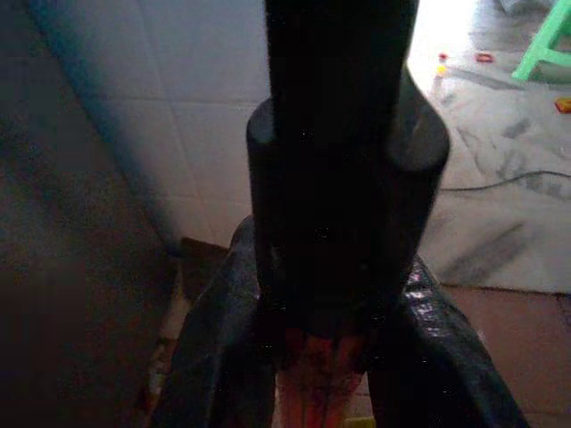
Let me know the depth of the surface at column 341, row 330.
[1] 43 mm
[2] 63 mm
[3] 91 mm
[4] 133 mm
[2]
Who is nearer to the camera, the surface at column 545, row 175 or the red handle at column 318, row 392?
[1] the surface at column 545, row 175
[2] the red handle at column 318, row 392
[2]
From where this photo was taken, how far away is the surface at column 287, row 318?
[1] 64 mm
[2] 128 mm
[1]
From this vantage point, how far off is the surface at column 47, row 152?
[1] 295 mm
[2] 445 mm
[2]
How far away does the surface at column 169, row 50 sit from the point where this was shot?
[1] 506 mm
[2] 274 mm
[1]
